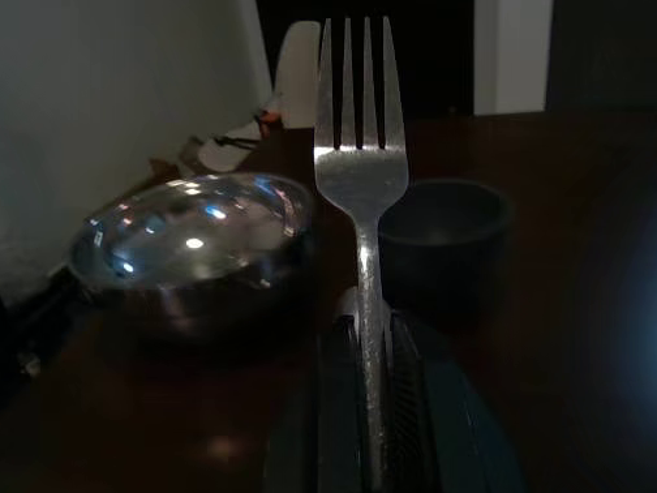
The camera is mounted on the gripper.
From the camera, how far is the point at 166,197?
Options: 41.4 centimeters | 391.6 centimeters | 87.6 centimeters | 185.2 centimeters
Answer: 41.4 centimeters
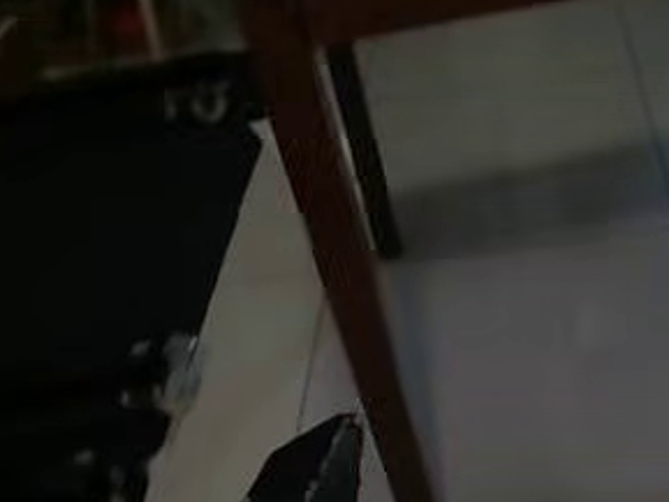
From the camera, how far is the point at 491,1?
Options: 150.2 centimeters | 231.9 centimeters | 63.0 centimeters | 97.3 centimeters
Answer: 63.0 centimeters
